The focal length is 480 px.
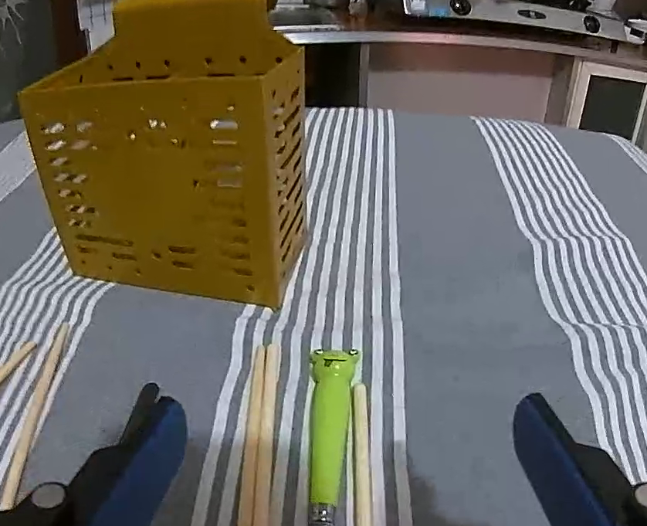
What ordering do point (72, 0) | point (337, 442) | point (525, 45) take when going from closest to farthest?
point (337, 442) < point (525, 45) < point (72, 0)

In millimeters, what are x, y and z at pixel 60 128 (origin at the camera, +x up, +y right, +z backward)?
(74, -145, -226)

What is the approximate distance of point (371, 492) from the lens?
0.178 meters

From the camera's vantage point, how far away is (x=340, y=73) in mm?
1061

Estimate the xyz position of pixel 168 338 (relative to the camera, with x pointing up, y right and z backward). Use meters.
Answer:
(-0.041, -0.085, -0.249)

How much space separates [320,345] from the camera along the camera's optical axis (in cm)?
24.4

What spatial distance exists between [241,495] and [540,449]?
134mm

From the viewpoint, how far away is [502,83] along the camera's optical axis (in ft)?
3.648

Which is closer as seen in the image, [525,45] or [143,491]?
[143,491]

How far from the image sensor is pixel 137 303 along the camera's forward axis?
0.883 ft

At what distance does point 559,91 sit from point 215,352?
1239 millimetres

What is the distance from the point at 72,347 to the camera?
24.1 cm

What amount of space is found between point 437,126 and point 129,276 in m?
0.347

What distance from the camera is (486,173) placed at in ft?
1.295

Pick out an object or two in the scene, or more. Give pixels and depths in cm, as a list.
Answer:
- counter (615,302): 26.0 cm
- striped cloth (445,225): 33.1 cm

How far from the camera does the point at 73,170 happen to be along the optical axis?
239mm

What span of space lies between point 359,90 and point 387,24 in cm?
18.6

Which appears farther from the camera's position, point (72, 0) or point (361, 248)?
point (72, 0)
